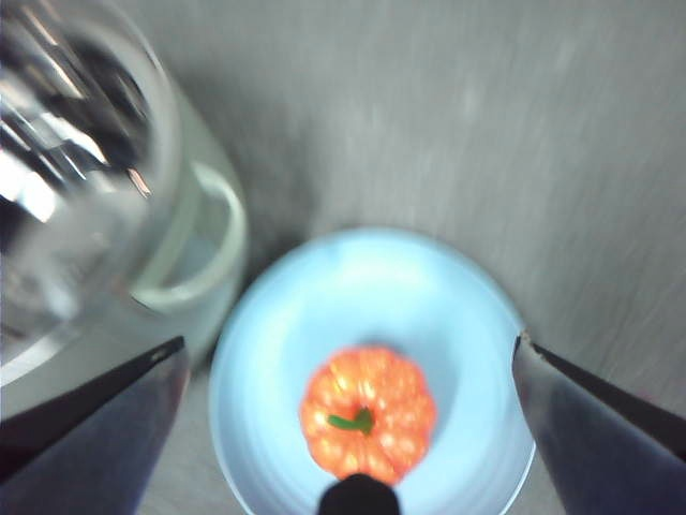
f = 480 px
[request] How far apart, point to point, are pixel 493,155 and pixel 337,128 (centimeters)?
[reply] Approximately 12.4 centimeters.
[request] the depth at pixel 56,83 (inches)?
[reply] Approximately 12.1 inches.
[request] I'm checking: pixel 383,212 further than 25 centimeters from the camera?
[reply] Yes.
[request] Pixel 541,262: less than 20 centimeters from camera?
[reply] No.
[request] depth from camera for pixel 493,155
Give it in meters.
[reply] Approximately 0.367 meters.
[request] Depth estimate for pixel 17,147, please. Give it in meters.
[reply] Approximately 0.328 meters.
